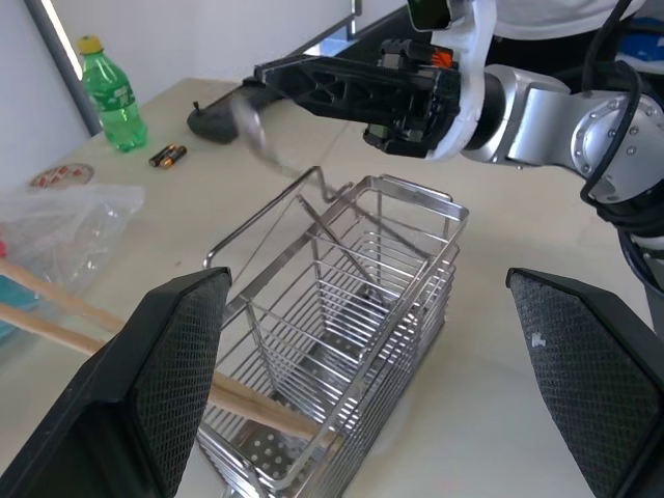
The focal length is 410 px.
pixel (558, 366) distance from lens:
8.2 centimetres
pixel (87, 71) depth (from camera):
57.1 centimetres
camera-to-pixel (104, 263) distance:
45.2 centimetres
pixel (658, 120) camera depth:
23.9 centimetres
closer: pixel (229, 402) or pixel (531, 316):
Pixel (531, 316)
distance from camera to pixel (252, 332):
25.1 centimetres
